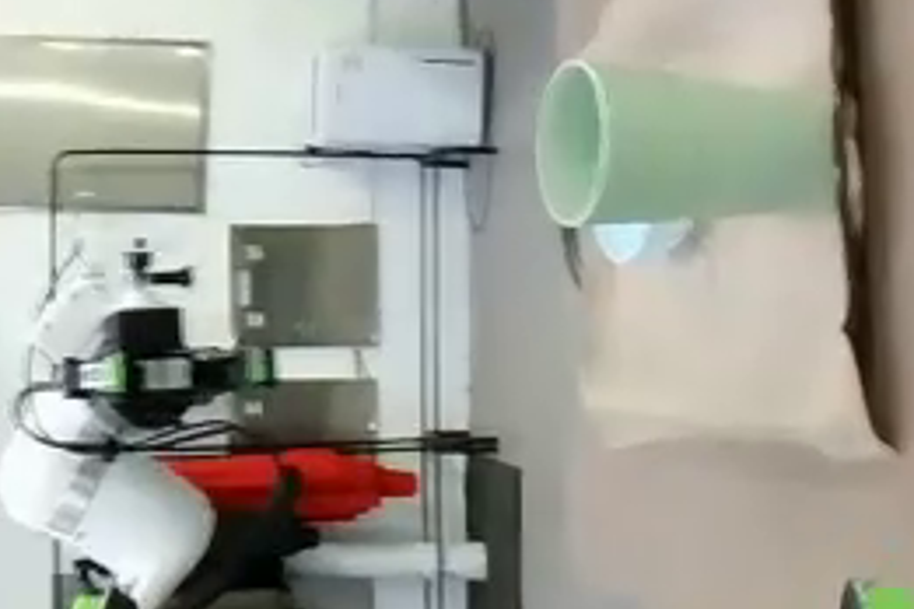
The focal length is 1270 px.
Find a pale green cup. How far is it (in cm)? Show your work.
Pixel: (632, 145)
Edge pixels: (686, 78), (686, 218)
Apparent size = 218 - 78 = 140 px
True size ≈ 7.7 cm
Depth = focal length · true size / apparent size = 1270 · 7.7 / 140 = 69.8 cm
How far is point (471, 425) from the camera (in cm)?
445.0
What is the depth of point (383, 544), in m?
4.275
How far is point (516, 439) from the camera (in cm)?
398.6
